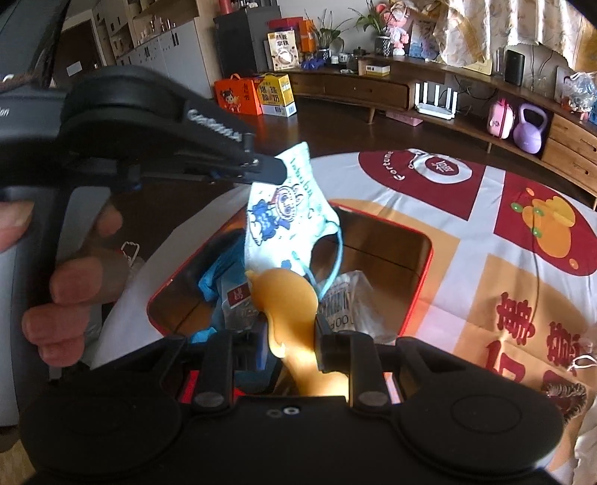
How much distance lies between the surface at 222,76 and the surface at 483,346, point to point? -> Roughly 2.75 meters
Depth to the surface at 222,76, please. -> Roughly 2.16 meters
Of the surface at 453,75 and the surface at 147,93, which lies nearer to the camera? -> The surface at 147,93
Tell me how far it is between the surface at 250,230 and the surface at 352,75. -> Roughly 1.70 meters
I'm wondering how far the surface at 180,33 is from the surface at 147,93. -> Roughly 3.05 meters
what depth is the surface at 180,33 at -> Roughly 1.94 meters
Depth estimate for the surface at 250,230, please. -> Roughly 0.19 meters
